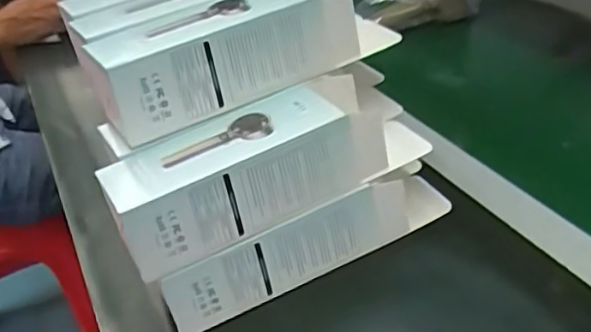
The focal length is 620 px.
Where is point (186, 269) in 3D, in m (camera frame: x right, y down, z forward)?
(-0.070, 0.067, 0.401)

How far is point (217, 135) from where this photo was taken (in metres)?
0.41

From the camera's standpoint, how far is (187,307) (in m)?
0.42

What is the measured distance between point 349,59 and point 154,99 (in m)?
0.15

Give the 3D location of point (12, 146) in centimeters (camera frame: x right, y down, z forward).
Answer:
(-46.3, -3.1, 101.8)

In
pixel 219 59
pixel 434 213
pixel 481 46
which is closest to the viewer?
pixel 219 59

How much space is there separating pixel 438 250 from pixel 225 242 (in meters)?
0.16

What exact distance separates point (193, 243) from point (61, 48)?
0.73m

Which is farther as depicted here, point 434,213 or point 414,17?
point 414,17

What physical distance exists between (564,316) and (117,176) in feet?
0.99

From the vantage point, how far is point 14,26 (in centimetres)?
96.2

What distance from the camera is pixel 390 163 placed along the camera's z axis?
0.45 meters

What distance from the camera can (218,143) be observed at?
1.340 feet

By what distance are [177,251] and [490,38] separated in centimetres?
56.0

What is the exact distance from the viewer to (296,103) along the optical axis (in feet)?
1.40

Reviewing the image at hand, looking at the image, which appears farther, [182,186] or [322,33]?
[322,33]

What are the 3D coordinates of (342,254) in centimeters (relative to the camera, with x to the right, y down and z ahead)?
(3.4, 6.5, 45.8)

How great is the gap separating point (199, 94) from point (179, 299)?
0.448ft

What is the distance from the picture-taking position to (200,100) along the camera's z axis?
41.4 cm

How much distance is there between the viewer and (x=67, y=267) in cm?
116.0

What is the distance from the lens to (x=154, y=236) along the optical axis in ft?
1.24

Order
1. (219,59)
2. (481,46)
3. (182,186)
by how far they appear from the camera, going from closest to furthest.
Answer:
(182,186) → (219,59) → (481,46)

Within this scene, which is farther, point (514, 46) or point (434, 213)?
point (514, 46)
